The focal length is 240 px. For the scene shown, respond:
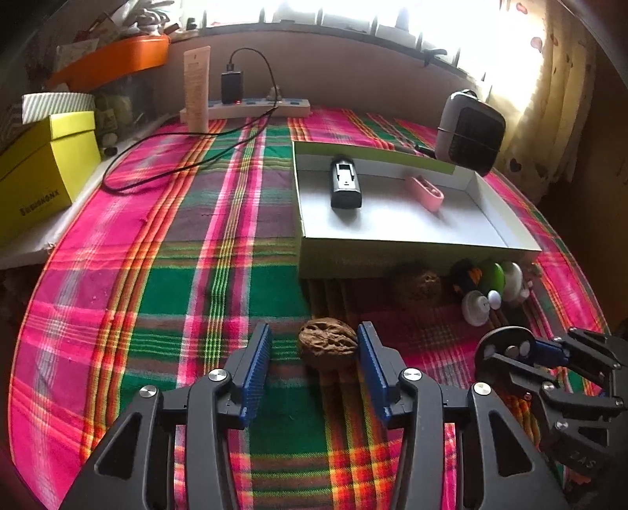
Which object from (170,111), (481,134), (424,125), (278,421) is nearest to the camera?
(278,421)

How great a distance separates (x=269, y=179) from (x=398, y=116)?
1.761 feet

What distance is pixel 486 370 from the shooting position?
4.36 inches

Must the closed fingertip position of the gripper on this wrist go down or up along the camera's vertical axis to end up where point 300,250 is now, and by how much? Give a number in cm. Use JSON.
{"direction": "up", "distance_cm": 4.4}

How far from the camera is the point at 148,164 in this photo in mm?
239

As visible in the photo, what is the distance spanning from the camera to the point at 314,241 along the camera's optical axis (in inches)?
5.01

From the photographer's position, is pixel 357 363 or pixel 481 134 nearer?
pixel 357 363

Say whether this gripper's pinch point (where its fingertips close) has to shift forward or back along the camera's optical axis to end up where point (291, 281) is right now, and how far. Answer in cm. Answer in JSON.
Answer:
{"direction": "forward", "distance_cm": 2.3}

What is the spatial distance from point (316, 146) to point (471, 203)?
0.21 metres

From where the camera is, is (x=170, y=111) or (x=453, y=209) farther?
(x=170, y=111)

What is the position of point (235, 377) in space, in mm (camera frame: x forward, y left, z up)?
(78, 28, -40)

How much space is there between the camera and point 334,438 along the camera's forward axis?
0.314 ft

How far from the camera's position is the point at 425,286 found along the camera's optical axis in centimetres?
13.0

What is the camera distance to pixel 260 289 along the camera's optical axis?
147 mm

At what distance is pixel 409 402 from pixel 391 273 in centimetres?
10.0

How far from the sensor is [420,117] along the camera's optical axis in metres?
0.55

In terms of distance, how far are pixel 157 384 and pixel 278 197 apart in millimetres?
175

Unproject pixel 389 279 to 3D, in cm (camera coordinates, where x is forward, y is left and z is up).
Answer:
(16.1, -5.2, -0.8)

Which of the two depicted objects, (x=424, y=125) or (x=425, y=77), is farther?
(x=424, y=125)

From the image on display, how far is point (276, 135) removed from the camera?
31.5 cm

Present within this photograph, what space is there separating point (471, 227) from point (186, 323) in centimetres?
27.5

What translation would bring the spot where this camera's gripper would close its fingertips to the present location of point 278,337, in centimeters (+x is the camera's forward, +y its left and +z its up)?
(-0.2, 1.9, -0.4)

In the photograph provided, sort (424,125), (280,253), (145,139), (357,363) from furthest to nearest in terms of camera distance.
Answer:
(424,125), (145,139), (280,253), (357,363)

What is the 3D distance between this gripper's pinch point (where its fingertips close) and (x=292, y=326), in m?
0.01

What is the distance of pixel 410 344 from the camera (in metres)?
0.13

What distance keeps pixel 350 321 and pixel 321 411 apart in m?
0.06

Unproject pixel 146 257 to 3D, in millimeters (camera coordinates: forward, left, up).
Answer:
(150, 126, 7)
